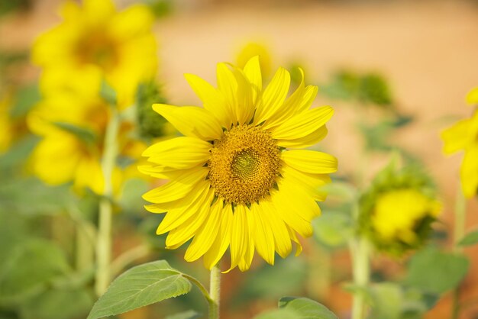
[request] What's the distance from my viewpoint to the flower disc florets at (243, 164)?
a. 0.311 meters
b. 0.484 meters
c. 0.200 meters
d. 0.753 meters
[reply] d
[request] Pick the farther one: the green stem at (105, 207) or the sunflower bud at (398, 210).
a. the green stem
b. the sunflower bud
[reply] a
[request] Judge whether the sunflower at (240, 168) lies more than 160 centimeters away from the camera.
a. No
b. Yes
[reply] a
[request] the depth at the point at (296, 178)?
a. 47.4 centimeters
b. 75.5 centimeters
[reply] b
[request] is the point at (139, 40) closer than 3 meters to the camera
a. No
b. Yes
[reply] b
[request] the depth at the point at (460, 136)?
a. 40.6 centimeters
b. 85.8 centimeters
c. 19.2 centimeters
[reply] b
